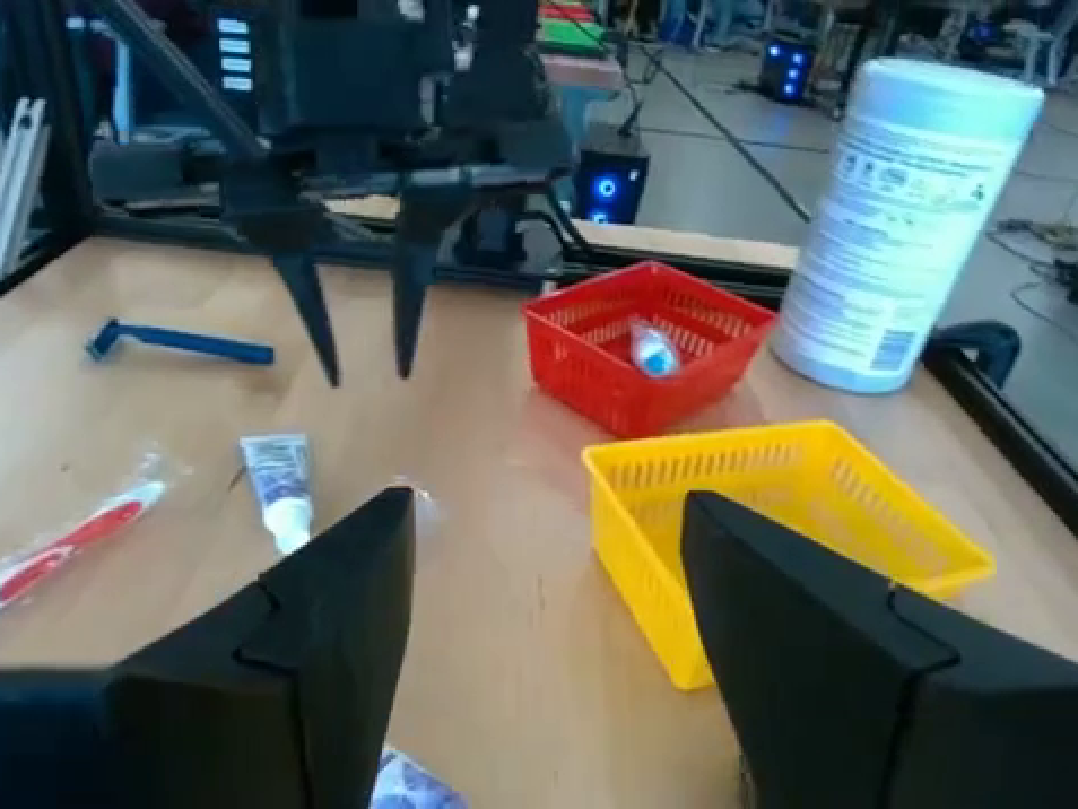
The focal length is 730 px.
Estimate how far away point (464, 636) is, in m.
0.32
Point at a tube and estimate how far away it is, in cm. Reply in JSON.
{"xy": [276, 455], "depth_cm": 39.8}
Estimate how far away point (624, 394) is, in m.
0.44
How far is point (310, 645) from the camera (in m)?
0.06
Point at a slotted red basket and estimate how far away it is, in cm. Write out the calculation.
Position in the image: (713, 324)
Edges: (560, 292), (724, 392)
Span in pixels = √((724 - 560)² + (392 - 292)²) = 192 px
Physical span ≈ 13.1 cm
Depth = focal length · physical span / span in pixels = 730 · 13.1 / 192 = 49.8 cm
